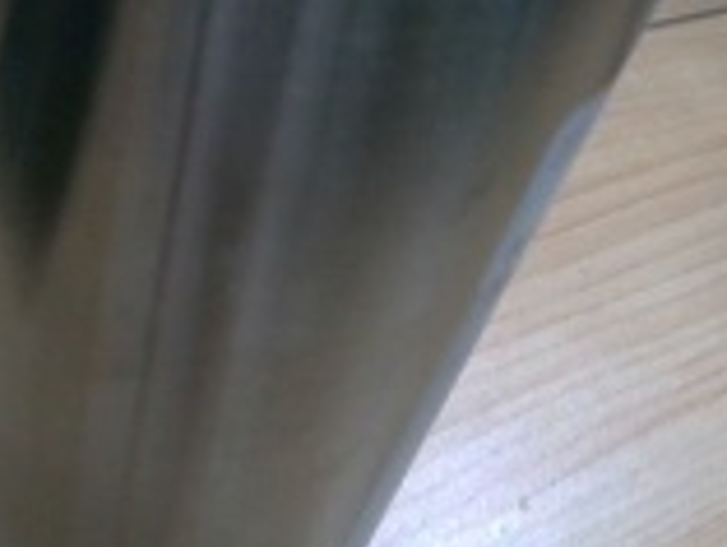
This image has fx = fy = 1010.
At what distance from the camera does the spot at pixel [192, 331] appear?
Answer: 10 cm
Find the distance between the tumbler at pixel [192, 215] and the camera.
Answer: 9 cm
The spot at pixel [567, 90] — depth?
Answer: 9 cm
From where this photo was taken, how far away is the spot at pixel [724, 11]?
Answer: 43 cm
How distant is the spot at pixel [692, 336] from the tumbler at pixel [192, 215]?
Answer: 23 cm
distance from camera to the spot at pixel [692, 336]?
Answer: 29 cm
